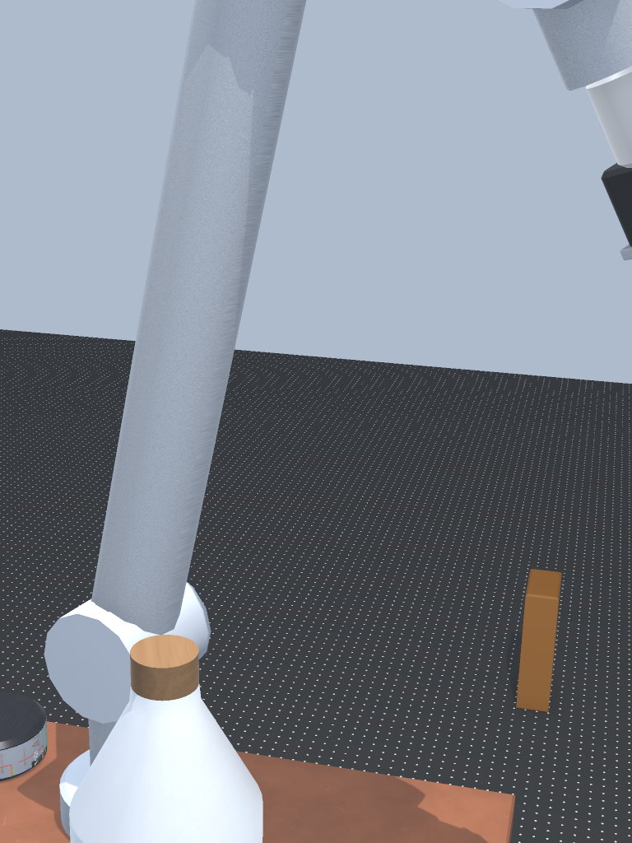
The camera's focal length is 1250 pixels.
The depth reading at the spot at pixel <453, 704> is nine feet.
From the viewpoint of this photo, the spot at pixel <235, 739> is eight feet away.
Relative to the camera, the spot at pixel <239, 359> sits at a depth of seventeen feet.
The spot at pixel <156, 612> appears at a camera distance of three feet.
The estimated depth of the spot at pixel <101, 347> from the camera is eighteen feet.
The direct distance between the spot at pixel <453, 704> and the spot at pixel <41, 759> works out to six feet.
